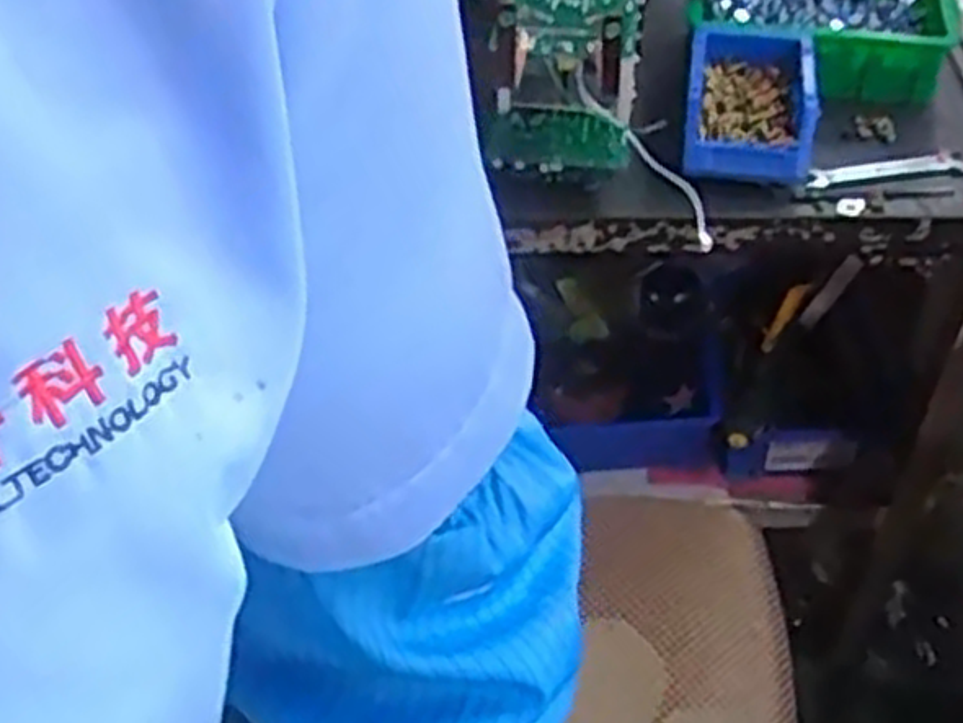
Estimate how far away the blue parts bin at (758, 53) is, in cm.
103.4
